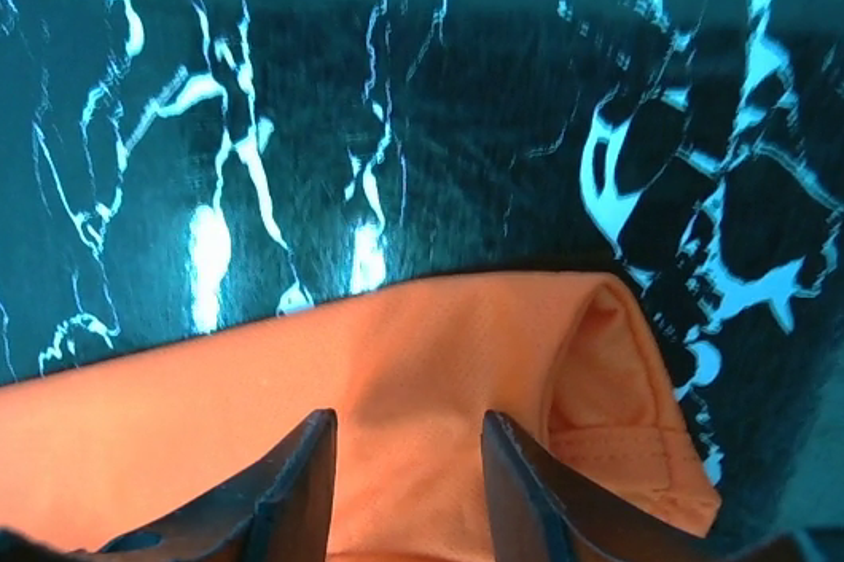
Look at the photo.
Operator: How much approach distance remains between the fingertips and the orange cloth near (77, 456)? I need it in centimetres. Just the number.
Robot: 2.8
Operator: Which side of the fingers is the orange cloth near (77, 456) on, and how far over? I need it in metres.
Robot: left by 0.115
